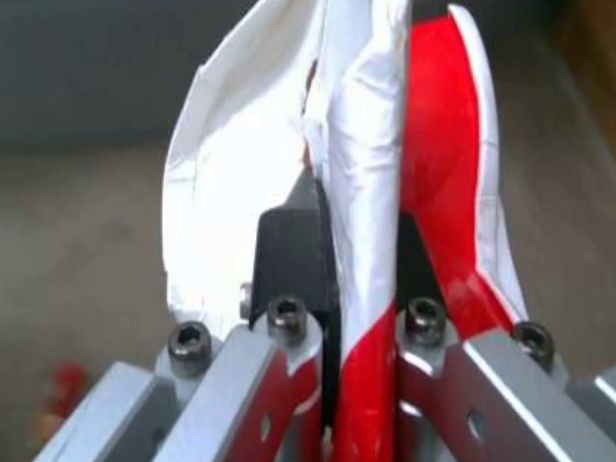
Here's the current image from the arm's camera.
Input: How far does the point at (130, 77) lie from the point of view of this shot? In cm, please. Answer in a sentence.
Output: The camera is separated from the point at (130, 77) by 46.7 centimeters.
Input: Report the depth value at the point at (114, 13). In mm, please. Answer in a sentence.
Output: The point at (114, 13) has a depth from the camera of 417 millimeters.
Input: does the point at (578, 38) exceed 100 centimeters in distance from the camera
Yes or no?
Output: no
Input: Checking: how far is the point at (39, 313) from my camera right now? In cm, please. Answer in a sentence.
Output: The range from the camera to the point at (39, 313) is 48.1 centimeters.
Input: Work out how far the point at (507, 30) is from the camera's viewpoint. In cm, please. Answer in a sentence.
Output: Seen from the camera, the point at (507, 30) lies at a depth of 59.2 centimeters.
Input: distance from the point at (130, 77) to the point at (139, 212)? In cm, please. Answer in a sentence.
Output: The 3D distance between the point at (130, 77) and the point at (139, 212) comes to 11.4 centimeters.
